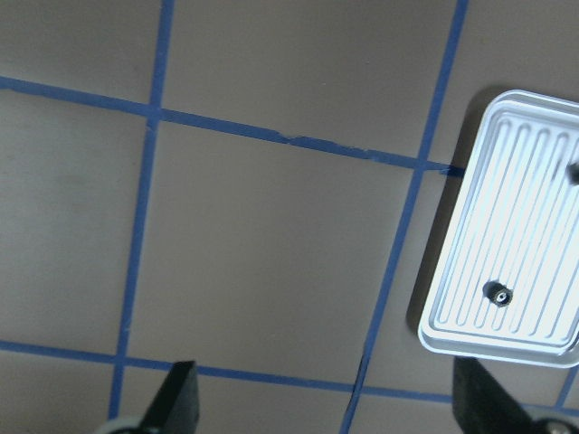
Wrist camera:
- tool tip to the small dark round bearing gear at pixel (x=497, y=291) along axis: 253 millimetres.
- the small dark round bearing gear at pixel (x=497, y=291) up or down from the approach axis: Down.
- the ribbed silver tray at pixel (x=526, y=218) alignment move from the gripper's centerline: 216 millimetres to the right, 29 millimetres up.
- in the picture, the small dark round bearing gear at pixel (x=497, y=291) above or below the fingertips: Above.
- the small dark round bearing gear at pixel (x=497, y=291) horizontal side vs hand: Right.
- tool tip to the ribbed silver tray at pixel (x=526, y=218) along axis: 254 millimetres.
